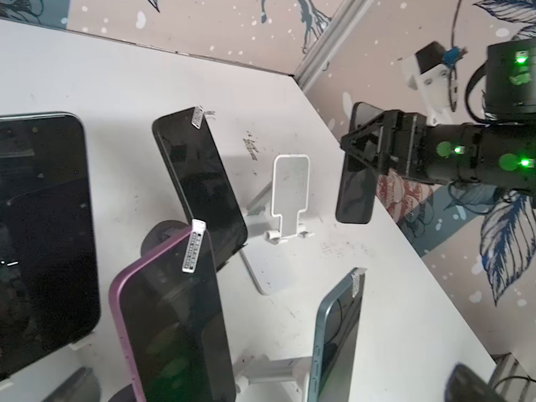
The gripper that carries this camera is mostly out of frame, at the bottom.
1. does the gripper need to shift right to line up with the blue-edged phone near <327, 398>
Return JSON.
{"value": true}
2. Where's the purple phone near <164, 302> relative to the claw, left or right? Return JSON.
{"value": "left"}
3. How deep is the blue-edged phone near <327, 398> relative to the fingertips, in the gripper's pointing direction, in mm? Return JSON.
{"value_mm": 118}
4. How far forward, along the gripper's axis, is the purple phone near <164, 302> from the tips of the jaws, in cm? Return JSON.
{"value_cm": 9.2}
